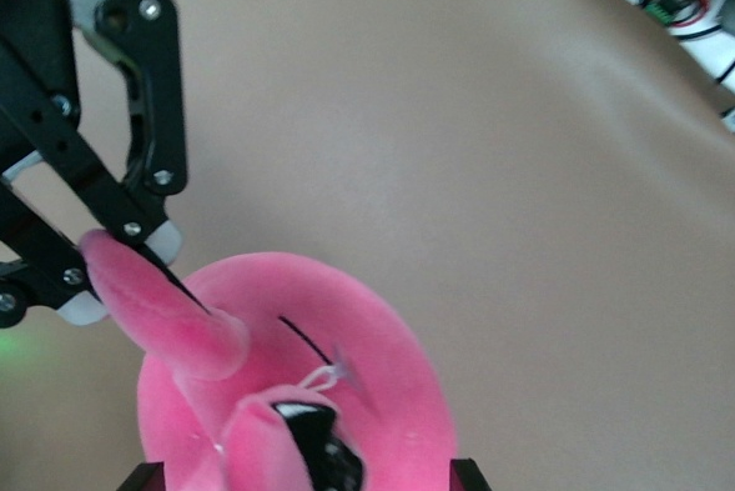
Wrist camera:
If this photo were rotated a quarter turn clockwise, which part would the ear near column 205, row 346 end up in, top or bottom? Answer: top
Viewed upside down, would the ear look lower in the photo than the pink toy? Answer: yes
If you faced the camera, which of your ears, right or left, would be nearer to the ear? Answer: right
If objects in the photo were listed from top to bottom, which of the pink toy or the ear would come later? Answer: the pink toy
